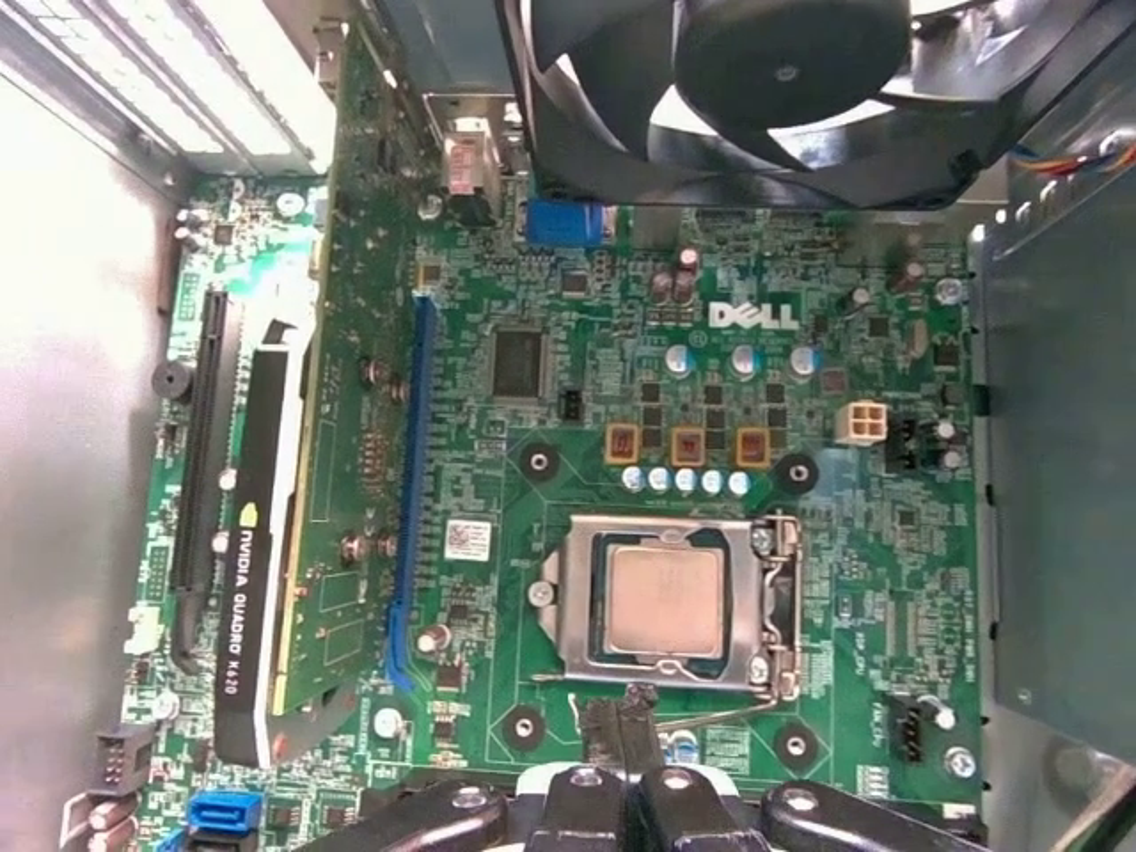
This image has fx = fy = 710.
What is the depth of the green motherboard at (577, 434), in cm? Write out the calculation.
Actual span ~ 24.1 cm
Edge pixels: (159, 442), (970, 427)
Span in pixels = sqrt((970 - 159)**2 + (442 - 427)**2) = 811 px
Depth = focal length * actual span / span in pixels = 710 * 24.1 / 811 = 21.1 cm
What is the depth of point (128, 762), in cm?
19.1
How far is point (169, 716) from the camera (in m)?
0.200
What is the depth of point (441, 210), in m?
0.219
